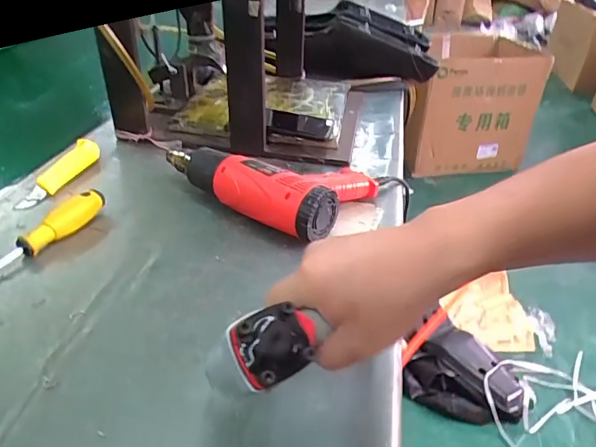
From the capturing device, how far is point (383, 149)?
85.0 cm

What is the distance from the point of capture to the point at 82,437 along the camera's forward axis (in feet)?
1.22

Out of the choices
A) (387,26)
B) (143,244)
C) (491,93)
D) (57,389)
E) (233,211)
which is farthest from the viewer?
(491,93)

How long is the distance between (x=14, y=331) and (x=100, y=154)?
36.4 centimetres

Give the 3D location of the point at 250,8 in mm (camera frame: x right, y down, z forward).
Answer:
(-63, -288, 633)

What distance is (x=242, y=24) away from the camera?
648 millimetres

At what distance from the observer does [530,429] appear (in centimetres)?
120.2

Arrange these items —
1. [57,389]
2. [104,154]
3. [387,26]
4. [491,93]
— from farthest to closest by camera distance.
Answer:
[491,93]
[387,26]
[104,154]
[57,389]

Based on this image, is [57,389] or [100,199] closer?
[57,389]

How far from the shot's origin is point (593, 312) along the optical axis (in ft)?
4.75

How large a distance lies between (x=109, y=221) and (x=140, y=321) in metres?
0.19

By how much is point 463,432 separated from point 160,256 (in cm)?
102.8

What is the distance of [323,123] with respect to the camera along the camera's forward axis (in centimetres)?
78.1

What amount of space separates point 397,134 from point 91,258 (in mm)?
587

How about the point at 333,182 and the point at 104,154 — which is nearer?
the point at 333,182

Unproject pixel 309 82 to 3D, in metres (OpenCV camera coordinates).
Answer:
(0.026, -0.308, 1.018)

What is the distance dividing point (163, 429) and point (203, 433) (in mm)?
33

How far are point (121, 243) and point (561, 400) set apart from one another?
1264mm

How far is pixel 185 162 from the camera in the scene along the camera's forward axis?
67.2 cm

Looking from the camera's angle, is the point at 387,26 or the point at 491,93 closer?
the point at 387,26

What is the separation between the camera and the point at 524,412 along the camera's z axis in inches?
47.69

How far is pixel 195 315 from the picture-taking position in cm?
48.3

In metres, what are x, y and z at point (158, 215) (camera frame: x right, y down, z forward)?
(-0.178, -0.010, 0.619)
